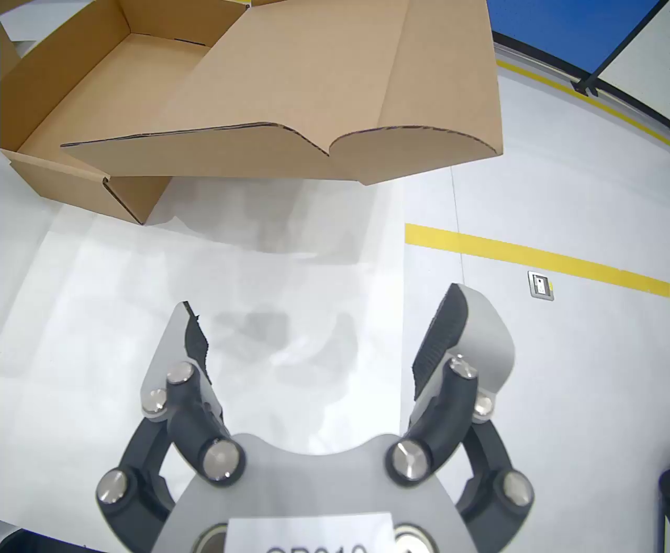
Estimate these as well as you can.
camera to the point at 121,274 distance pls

about 24.3 centimetres

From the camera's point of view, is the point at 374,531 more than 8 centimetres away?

no

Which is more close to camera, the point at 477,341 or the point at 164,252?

the point at 477,341

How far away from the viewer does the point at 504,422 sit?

about 82.6 centimetres

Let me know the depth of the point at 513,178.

about 115.4 centimetres

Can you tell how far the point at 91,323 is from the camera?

about 22.5 centimetres

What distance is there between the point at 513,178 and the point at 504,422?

about 107.0 centimetres

